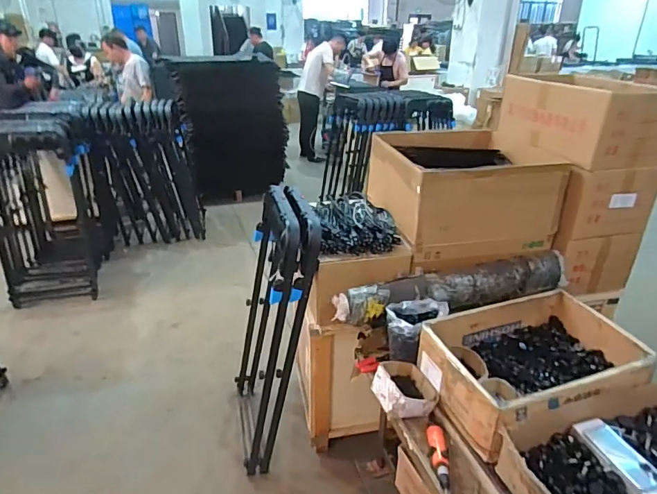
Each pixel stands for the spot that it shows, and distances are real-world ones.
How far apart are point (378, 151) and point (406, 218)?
0.348 metres

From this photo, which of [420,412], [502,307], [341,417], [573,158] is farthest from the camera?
[341,417]

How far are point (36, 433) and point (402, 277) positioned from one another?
1.831 m

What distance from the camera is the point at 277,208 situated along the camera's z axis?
1547 mm

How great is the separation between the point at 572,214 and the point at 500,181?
36.4 centimetres

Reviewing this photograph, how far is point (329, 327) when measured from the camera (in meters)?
1.588

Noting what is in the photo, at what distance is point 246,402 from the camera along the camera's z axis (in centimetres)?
213.8

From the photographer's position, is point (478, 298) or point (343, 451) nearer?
point (478, 298)

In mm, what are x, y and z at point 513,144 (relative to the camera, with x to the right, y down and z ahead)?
(785, -433, 1925)

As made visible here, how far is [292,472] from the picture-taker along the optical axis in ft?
6.101

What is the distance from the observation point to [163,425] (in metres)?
2.153

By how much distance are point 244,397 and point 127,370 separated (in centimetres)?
68.6

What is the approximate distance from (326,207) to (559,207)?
0.854 m

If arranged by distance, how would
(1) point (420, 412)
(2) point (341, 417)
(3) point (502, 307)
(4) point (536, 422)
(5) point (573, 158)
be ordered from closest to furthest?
1. (4) point (536, 422)
2. (1) point (420, 412)
3. (3) point (502, 307)
4. (5) point (573, 158)
5. (2) point (341, 417)

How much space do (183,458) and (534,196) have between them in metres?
1.813

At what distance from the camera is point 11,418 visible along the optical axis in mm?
2119

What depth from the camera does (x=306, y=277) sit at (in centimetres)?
148.0

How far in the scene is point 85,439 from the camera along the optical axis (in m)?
2.069

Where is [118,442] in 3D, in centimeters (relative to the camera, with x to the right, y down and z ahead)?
(-95.8, 89.2, 207.8)

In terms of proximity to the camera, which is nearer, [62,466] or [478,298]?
[478,298]

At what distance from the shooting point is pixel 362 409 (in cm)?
182.6

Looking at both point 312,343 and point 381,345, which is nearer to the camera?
point 381,345

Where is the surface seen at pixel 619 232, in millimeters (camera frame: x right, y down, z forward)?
(1102, -56, 1722)
